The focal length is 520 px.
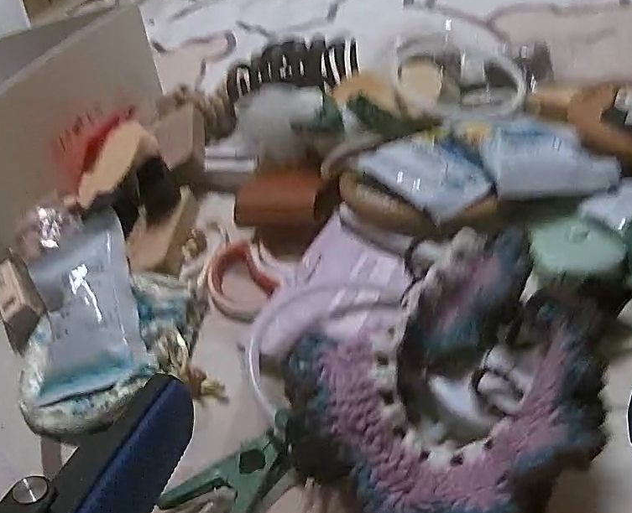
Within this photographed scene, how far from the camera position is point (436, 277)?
16.7 cm

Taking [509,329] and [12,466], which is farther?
[12,466]

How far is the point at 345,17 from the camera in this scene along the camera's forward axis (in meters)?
0.523

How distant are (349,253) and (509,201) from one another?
0.078m

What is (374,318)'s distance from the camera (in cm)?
21.1

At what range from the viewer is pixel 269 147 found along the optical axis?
0.307m

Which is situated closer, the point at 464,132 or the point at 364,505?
the point at 364,505

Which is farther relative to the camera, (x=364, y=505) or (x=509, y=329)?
(x=509, y=329)

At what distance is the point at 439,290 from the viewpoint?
0.544 feet

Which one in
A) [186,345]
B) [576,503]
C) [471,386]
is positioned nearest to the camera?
[576,503]

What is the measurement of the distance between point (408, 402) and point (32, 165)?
0.298 metres

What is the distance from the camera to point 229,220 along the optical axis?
0.992 feet

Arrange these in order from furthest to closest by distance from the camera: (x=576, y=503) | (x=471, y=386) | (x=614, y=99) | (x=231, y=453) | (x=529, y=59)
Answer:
(x=529, y=59) → (x=614, y=99) → (x=231, y=453) → (x=471, y=386) → (x=576, y=503)

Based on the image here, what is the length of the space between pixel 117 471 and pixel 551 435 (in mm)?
102

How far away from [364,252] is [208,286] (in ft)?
0.263

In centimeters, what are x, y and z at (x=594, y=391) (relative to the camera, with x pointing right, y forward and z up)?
(7.3, 12.1, -3.8)

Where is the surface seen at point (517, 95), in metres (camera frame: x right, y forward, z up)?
(0.114, 0.271, 0.093)

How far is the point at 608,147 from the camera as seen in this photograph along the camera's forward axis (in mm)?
222

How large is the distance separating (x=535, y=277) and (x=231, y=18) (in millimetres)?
571

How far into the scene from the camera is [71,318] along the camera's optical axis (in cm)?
23.7

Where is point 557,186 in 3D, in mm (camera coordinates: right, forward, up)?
(106, 210, 31)

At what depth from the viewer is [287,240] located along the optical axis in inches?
10.55

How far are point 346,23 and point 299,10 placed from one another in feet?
0.346
